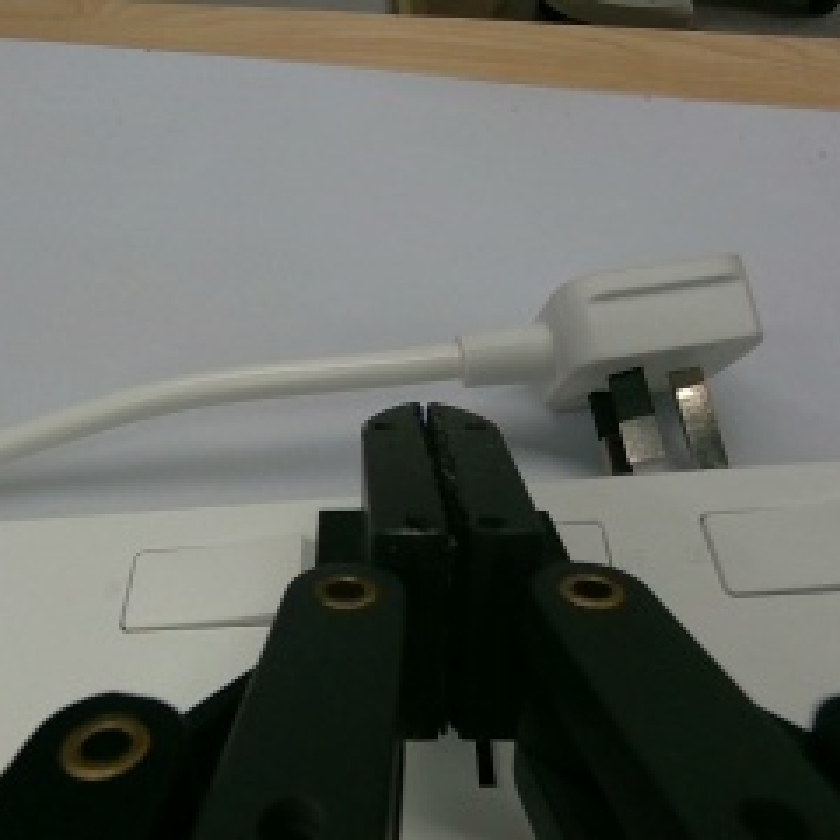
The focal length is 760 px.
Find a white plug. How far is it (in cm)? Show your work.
Pixel: (663, 320)
Opposite edges: (465, 371), (750, 301)
Span in pixels = √((750 - 465)² + (371 - 301)²) = 293 px
True span ≈ 5.1 cm
Distance from the camera = focal length × true span / span in pixels = 760 × 5.1 / 293 = 13.2 cm
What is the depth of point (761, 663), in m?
0.098
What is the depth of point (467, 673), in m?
0.077
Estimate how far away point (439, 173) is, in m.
0.230
